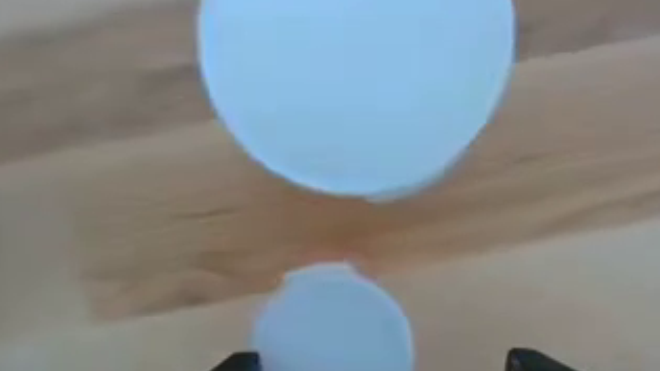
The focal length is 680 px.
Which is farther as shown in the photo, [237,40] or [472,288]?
[472,288]

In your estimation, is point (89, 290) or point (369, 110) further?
point (89, 290)

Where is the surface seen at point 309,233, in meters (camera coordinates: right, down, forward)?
(-0.005, 0.012, 0.165)

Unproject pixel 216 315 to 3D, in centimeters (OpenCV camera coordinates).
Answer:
(-2.8, 3.2, 16.6)

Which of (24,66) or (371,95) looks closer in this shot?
(371,95)

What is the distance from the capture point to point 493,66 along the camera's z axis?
101mm

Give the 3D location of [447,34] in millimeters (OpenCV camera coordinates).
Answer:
(17, -21, 100)

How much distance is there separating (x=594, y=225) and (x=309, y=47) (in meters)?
0.100

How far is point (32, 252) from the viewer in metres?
0.165

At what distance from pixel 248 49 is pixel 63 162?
0.086m

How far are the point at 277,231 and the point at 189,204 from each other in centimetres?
2.2

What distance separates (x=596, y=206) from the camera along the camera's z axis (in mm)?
166

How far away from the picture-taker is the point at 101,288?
6.50 inches

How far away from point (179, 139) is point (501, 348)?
95 millimetres

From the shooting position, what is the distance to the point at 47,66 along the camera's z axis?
0.536 feet

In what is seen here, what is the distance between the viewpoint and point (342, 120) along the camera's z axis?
99 millimetres

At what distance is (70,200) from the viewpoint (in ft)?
0.539

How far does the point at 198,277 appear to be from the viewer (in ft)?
0.543

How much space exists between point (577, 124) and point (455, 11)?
0.078 m

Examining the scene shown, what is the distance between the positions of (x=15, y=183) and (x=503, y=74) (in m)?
0.120

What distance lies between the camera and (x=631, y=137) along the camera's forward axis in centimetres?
16.6
